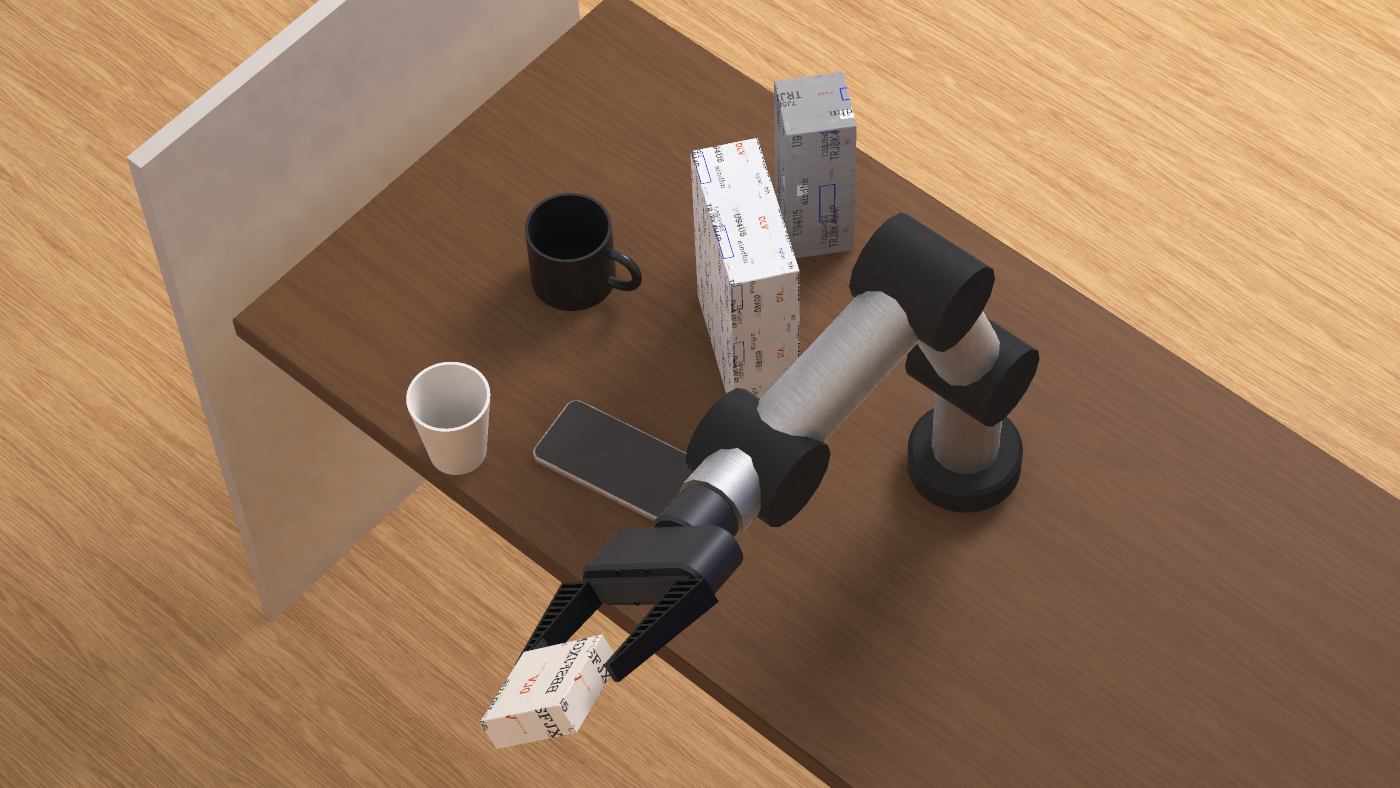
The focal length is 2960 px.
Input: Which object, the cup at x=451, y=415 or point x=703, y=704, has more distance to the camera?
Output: point x=703, y=704
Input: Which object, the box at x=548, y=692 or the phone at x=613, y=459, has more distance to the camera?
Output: phone
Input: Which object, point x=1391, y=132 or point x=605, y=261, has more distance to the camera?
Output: point x=1391, y=132
